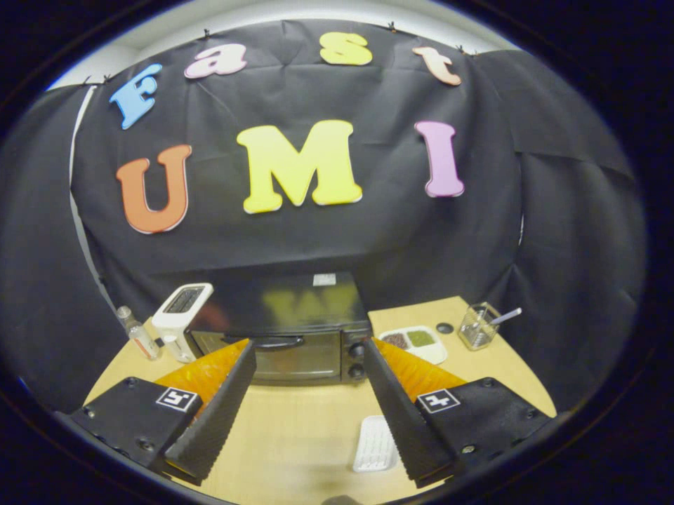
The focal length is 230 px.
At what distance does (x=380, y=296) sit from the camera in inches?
29.00

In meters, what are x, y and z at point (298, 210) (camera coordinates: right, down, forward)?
(-0.107, -0.137, 0.627)

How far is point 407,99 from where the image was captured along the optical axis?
1.788 ft

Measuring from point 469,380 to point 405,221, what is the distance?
54.5cm

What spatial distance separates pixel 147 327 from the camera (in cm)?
52.3

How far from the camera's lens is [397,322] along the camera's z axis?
0.613 meters

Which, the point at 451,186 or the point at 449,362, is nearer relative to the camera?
the point at 449,362

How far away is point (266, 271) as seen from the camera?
64.7cm

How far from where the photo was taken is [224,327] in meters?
0.326

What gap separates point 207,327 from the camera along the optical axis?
321 millimetres

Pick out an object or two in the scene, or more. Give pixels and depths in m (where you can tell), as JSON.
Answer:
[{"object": "white toaster", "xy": [182, 319], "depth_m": 0.387}, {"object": "wooden table", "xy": [294, 435]}, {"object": "knobs", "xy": [357, 352], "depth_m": 0.336}, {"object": "white tray", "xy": [375, 443]}, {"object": "divided dish", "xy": [413, 342], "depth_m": 0.501}, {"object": "black toaster oven", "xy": [283, 326], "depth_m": 0.338}]

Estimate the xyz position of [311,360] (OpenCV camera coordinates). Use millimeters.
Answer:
(-41, 221, 356)

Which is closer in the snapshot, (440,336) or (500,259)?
(440,336)

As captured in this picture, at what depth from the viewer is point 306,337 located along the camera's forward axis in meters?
0.327

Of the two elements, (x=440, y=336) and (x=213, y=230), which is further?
(x=213, y=230)

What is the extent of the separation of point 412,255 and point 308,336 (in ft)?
1.652

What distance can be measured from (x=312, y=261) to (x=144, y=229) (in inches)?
22.63

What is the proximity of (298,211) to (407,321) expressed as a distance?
48.4 centimetres
